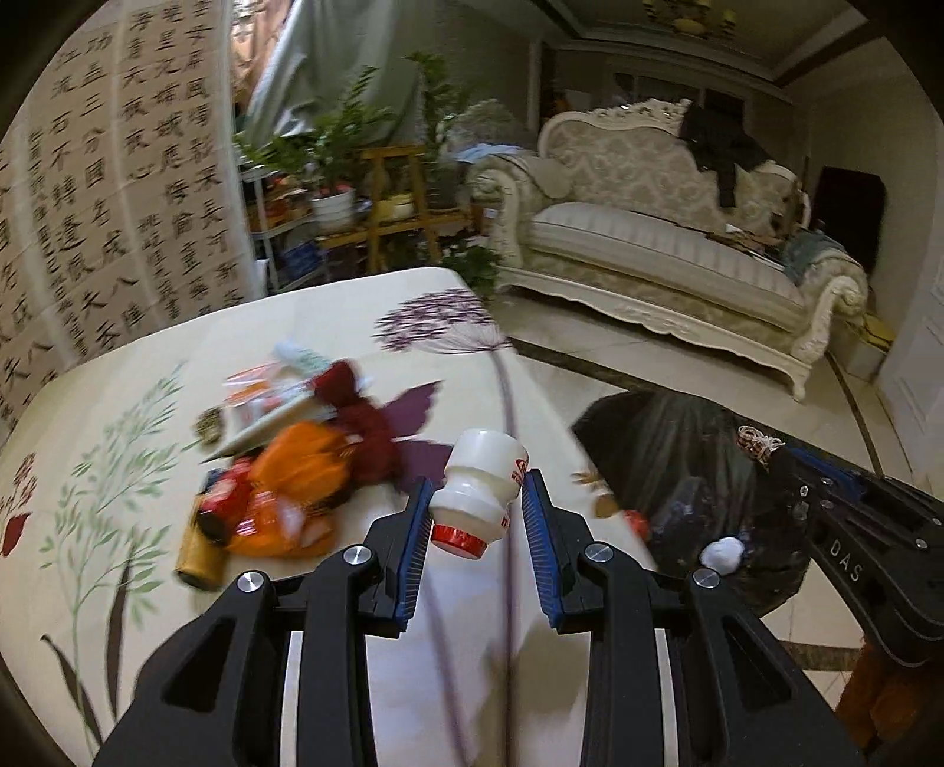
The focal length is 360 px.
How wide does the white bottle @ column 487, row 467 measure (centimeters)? 2.1 centimeters
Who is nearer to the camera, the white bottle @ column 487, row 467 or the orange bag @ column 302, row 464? The white bottle
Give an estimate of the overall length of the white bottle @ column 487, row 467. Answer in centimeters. 4.1 centimeters
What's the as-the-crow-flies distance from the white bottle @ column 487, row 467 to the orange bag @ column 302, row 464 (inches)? 3.6 inches
